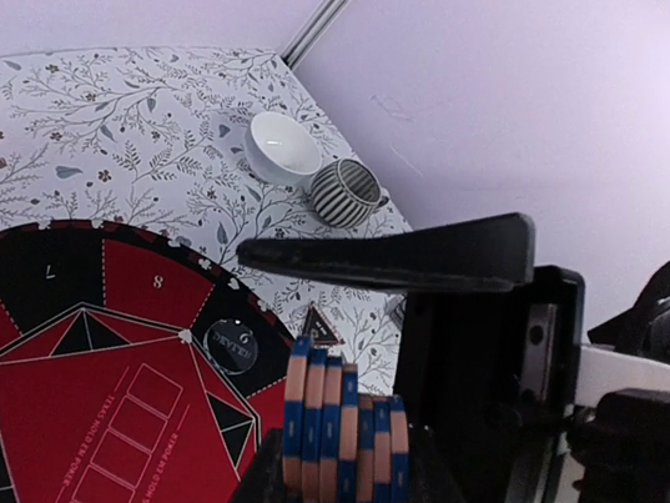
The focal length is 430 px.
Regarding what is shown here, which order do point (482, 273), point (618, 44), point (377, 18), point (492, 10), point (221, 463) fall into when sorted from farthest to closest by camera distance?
1. point (377, 18)
2. point (492, 10)
3. point (618, 44)
4. point (221, 463)
5. point (482, 273)

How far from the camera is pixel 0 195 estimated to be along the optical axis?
1.119 feet

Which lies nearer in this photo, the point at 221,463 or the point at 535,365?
the point at 535,365

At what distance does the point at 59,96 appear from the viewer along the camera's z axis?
1.445 feet

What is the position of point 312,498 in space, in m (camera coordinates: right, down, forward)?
(-0.004, 0.045, 0.069)

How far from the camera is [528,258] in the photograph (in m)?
0.104

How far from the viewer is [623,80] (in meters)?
0.549

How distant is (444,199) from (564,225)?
0.238 m

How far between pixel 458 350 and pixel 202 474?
31.5 centimetres

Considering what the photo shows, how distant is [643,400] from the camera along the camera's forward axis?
0.066 meters

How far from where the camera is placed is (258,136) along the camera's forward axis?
0.584 meters

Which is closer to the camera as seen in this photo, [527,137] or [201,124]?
[201,124]

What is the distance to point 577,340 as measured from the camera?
11.1cm

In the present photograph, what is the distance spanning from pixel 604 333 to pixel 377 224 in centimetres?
54.5

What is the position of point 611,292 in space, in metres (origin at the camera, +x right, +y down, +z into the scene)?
(0.510, 0.082, 0.670)

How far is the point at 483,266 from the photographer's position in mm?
104

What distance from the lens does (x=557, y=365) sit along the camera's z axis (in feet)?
0.368

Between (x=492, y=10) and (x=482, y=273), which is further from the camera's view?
(x=492, y=10)

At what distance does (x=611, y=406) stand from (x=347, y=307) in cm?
51.1

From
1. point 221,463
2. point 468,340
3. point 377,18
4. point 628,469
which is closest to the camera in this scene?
point 628,469

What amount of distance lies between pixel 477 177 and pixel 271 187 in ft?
1.280

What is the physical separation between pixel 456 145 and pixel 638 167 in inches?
13.42

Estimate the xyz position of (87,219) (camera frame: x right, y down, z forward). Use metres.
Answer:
(-0.263, -0.032, 0.400)
